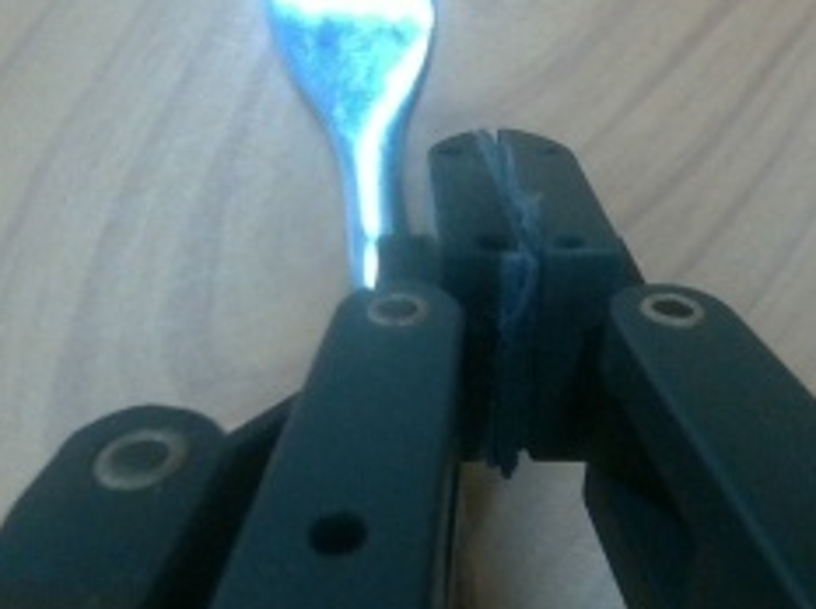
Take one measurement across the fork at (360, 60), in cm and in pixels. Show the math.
True size ~ 2.0 cm
Edge pixels: (289, 68), (428, 53)
Size in the image = sqrt((428 - 289)**2 + (68 - 53)**2) = 140 px
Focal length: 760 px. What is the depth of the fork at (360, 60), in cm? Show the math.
Distance = focal length * true size / size in the image = 760 * 2.0 / 140 = 10.9 cm
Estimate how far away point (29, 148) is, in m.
0.10
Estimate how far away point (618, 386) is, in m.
0.08
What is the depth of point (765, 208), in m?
0.11
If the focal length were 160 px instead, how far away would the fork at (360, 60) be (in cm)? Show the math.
Distance = focal length * true size / size in the image = 160 * 2.0 / 140 = 2.3 cm
